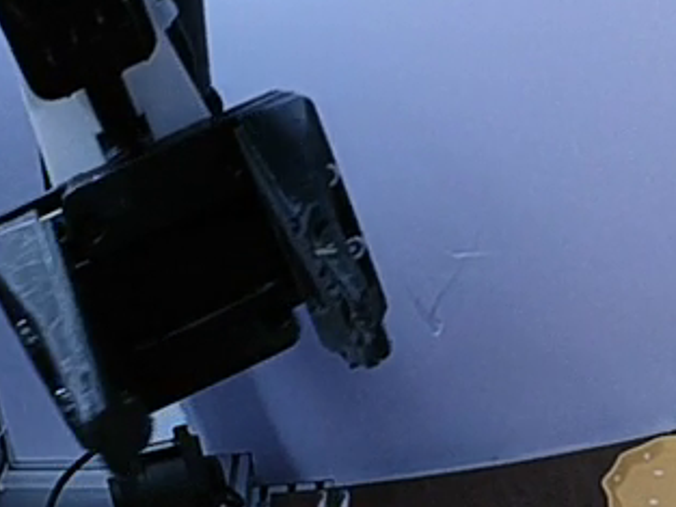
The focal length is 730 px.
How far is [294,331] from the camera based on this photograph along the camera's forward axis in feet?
0.694

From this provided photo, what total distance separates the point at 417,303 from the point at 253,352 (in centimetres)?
56.3

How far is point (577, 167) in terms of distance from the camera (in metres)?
0.735

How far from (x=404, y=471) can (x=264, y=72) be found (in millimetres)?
462

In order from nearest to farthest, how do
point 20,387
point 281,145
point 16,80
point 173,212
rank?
point 281,145
point 173,212
point 16,80
point 20,387

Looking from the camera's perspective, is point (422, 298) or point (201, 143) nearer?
point (201, 143)

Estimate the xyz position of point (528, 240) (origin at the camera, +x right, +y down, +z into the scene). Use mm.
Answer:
(199, -12, 751)

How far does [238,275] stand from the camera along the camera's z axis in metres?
0.205

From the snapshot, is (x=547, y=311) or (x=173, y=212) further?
(x=547, y=311)

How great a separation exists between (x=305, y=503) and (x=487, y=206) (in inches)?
13.84

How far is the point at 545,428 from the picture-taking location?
0.807 m

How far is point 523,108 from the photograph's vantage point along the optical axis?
0.716 meters

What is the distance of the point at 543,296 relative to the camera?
2.519 ft

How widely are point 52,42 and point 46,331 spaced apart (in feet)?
0.241

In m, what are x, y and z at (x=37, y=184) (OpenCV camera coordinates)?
(-0.304, -0.067, 0.699)

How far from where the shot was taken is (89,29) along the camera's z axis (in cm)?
17.0

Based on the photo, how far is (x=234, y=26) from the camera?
0.674 meters

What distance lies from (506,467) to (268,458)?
0.258 m

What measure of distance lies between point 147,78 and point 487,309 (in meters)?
0.581

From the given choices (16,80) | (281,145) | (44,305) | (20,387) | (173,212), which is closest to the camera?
(44,305)

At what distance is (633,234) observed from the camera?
75.7 centimetres

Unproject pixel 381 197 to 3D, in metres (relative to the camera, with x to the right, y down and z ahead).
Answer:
(0.043, -0.056, 0.732)

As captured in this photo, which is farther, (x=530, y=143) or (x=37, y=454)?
(x=37, y=454)
